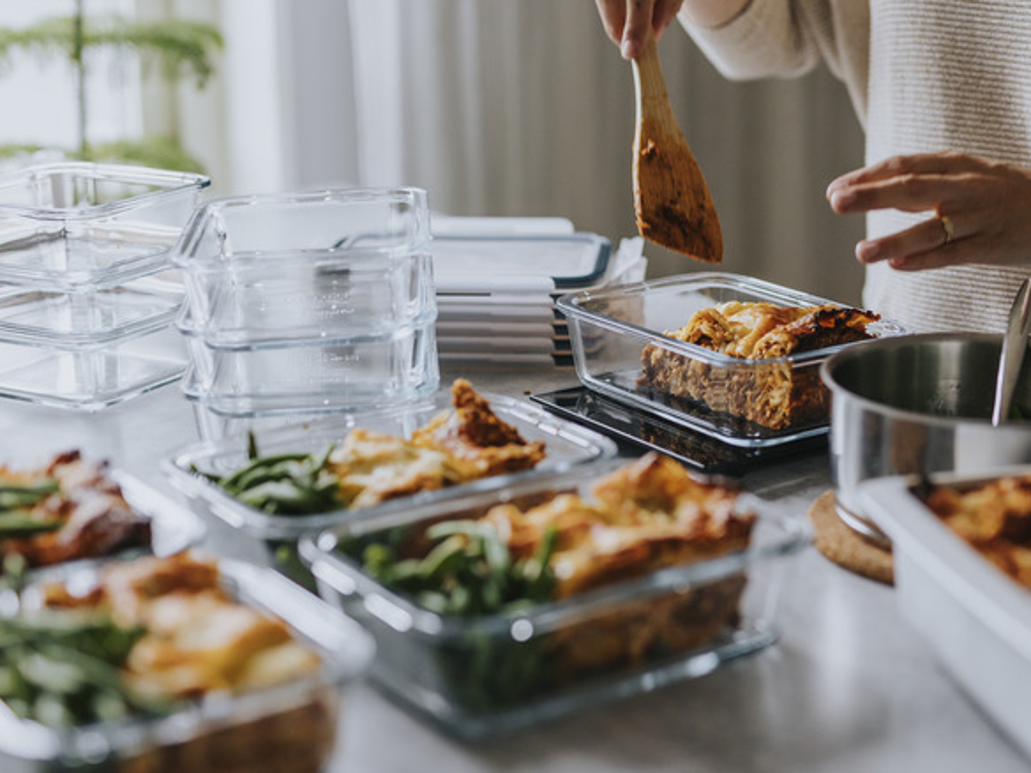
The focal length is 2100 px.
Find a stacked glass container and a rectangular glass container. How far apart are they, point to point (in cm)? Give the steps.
Stacked glass container: at (308, 302), depth ≈ 131.5 cm
Rectangular glass container: at (530, 634), depth ≈ 90.6 cm
Difference across the image ≈ 23.0 cm
Depth difference = 131.5 - 90.6 = 40.9 cm
Distance = sqrt(difference across the image^2 + depth difference^2) = sqrt(23.0^2 + 40.9^2) = 46.9 cm
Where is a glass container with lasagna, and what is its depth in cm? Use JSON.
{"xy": [558, 592], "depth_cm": 95.2}
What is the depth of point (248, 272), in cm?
128.9
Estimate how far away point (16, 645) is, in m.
0.892
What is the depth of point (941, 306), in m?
1.691
